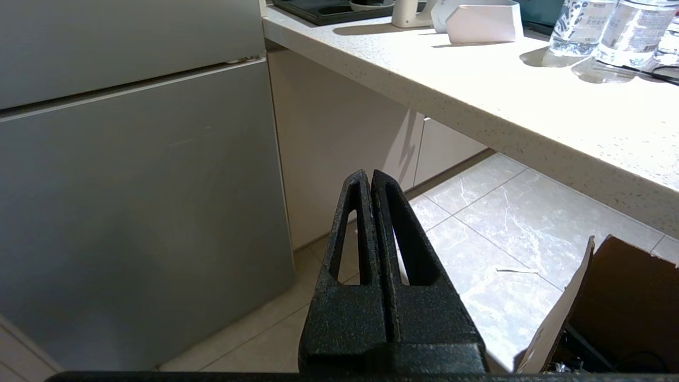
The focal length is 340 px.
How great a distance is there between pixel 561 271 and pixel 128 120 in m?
1.276

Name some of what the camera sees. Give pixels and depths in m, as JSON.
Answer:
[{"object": "floor", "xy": [504, 223], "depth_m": 1.293}]

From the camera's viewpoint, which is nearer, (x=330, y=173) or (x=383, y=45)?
(x=383, y=45)

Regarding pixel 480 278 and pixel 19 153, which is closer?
pixel 19 153

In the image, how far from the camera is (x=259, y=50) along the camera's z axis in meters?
0.643

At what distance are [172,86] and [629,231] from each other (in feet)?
5.164

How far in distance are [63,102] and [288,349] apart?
75.6cm

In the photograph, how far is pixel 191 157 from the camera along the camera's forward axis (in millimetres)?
655

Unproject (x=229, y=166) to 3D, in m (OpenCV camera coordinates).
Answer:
(-0.234, -0.055, 0.717)

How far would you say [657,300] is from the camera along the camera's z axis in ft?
2.483

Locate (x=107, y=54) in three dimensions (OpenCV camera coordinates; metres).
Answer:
(-0.346, -0.205, 0.501)

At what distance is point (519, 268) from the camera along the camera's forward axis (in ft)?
3.712

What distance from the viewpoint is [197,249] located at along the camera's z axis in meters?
0.769

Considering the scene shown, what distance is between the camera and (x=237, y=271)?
88.5 cm

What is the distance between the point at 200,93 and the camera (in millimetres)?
609

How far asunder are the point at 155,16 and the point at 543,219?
4.520 ft

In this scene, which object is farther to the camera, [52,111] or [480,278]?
[480,278]

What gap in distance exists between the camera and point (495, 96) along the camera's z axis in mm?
408
